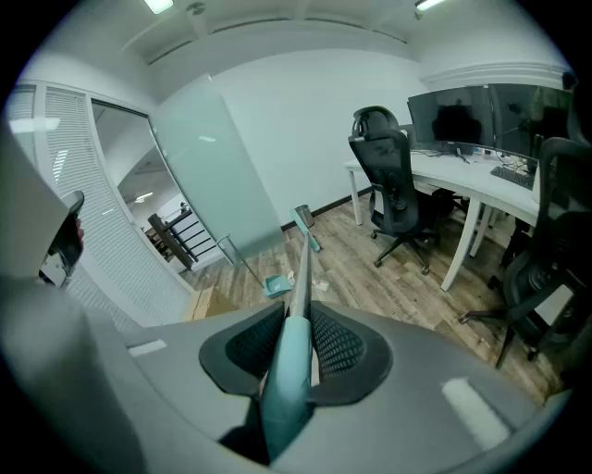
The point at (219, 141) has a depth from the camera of 1.28 meters.
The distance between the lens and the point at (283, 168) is 1.82 meters.
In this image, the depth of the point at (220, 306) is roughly 0.87 meters.
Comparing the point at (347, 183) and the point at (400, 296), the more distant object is the point at (347, 183).
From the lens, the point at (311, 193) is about 2.09 meters away.
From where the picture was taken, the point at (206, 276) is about 1.93 meters away.
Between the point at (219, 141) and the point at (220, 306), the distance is 1.67 meters.
